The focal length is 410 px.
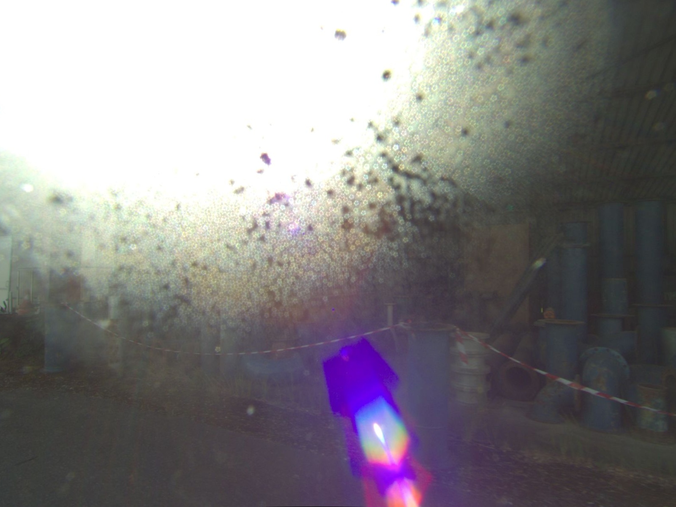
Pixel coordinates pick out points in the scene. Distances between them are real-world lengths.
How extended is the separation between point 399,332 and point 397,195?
879 centimetres

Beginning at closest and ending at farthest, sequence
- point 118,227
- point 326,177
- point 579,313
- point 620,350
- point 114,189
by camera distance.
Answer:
point 620,350 < point 579,313 < point 118,227 < point 326,177 < point 114,189

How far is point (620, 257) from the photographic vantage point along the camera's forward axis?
647 centimetres

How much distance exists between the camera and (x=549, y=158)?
478 inches

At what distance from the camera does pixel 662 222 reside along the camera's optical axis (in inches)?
247

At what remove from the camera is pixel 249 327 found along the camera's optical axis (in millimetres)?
6011

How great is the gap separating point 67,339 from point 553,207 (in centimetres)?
1648

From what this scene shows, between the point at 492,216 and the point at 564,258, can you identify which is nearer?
the point at 564,258

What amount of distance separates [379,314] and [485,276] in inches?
139

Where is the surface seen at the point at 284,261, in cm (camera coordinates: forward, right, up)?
(1561, -205, -28)

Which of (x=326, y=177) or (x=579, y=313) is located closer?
(x=579, y=313)

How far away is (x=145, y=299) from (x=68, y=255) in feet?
5.84

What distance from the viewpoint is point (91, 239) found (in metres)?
10.1

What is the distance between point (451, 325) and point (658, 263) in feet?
22.2

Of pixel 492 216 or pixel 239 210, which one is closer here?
pixel 492 216

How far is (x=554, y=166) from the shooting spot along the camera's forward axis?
12.7 m

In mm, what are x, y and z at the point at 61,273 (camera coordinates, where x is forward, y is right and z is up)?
(7609, -5280, -372)

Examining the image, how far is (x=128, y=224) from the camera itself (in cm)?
988

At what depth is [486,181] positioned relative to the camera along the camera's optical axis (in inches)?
563

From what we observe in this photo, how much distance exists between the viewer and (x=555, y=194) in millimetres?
15276

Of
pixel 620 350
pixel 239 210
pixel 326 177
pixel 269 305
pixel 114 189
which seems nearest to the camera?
pixel 620 350

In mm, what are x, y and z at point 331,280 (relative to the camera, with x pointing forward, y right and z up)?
(18287, -324, -1149)

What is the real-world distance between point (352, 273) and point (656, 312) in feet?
49.2
